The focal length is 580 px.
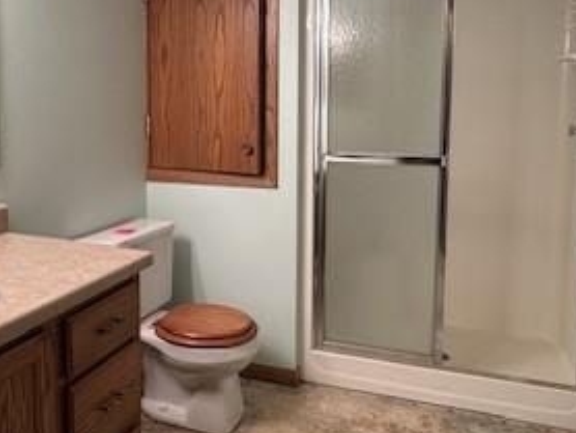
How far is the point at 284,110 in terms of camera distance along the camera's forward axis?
242 cm

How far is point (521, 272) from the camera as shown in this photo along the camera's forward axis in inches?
123

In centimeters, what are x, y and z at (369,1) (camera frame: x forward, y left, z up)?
(251, -35, 95)

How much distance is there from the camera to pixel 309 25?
240 centimetres

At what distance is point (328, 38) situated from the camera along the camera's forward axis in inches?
95.9

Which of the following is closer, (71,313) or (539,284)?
(71,313)

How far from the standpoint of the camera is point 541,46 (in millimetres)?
2882

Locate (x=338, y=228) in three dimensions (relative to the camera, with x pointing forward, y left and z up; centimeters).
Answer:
(267, -21, -4)

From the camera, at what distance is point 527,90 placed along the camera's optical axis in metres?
2.94

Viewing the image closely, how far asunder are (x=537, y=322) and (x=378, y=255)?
0.91m

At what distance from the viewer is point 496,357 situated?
2.79 metres

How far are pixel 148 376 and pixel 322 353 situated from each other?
2.61 ft

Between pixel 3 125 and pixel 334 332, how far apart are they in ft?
5.57

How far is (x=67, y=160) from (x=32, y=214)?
0.26m

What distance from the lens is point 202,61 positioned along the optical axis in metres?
2.43

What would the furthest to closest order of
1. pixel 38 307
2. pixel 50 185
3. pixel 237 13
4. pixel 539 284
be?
1. pixel 539 284
2. pixel 237 13
3. pixel 50 185
4. pixel 38 307

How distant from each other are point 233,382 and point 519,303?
1.63 meters

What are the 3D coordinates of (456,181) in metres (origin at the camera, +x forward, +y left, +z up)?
(3.13, -0.86, 0.20)

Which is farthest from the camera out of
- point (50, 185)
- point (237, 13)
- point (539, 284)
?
point (539, 284)

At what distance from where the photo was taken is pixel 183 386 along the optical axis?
2.24 metres

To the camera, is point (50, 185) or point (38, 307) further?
point (50, 185)

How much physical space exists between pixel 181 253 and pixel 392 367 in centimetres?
105
